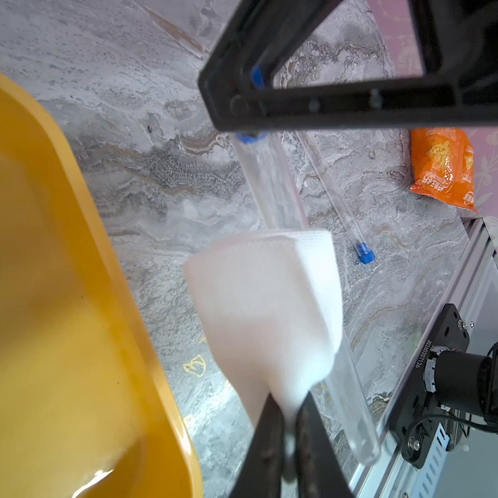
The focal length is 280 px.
which one's farther from the fingertips, the test tube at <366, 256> or the yellow tray at <37, 408>?
test tube
Suppose the gripper extends 20 centimetres forward. Do the fingertips end up beyond the point level with the orange packet?
nope
In the frame, is the orange packet to the right or to the left of the test tube?
right
In this frame, does nudging the gripper right put more distance between it and the white cloth at <253, 333>?
yep
For the gripper to reach the orange packet, is the correct image-space direction down or up?
up
Tell me whether the white cloth at <253, 333> needs to go down or up in the image to reach the yellow tray at <37, 408>.
down
depth check: moving the white cloth at <253, 333> to the test tube, does it go closer to the camera or farther from it?
farther
